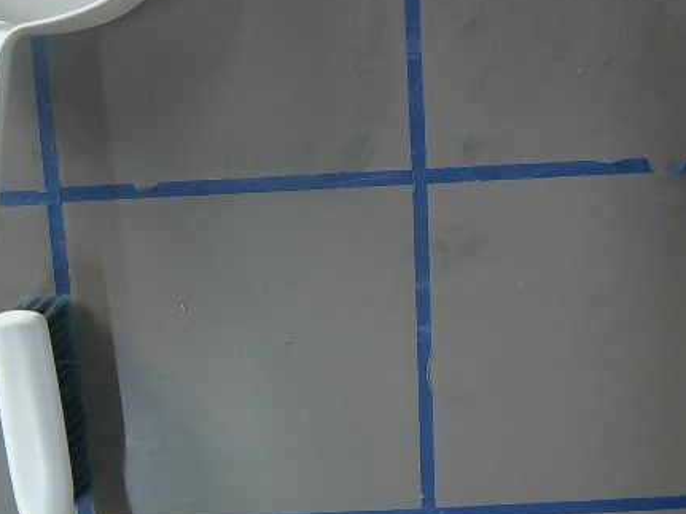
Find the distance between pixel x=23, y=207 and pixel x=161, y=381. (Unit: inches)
5.8 in.
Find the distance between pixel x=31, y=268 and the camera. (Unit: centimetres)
50.2 cm.
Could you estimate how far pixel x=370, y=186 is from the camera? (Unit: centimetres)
49.1 cm.
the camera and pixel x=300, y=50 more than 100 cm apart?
No.
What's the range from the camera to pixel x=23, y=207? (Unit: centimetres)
49.7 cm.
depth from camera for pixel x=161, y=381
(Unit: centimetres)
51.1 cm.
